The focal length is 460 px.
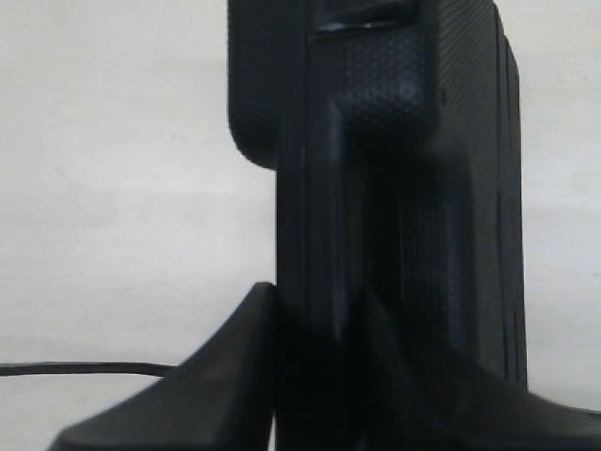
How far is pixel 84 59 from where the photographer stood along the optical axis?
34.1 centimetres

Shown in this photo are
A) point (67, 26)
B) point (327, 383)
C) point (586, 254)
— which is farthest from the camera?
point (67, 26)

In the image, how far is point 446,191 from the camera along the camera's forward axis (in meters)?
0.108

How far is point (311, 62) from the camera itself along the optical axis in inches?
3.87

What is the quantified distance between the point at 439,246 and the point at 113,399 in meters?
0.295

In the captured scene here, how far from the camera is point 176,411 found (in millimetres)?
61

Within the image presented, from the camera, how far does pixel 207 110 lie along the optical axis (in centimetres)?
32.7

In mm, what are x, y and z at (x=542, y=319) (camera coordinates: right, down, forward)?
(150, 70, 289)

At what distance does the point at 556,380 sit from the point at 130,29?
36.9 cm

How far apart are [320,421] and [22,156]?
0.332m

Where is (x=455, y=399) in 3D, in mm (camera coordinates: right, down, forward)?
(21, 26, 63)

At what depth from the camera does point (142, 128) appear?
13.08 inches

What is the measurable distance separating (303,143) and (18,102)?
329 mm

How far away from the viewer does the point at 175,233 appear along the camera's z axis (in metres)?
0.324

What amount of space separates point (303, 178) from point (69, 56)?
0.315 metres

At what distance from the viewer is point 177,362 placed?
318mm

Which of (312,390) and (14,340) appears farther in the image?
(14,340)

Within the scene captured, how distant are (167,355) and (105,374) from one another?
47 mm

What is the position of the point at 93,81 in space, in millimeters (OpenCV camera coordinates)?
(-149, -91, 339)

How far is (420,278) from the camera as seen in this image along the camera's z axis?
10.9cm

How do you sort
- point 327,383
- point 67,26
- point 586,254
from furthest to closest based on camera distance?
point 67,26 → point 586,254 → point 327,383

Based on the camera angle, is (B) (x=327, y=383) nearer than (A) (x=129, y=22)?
Yes
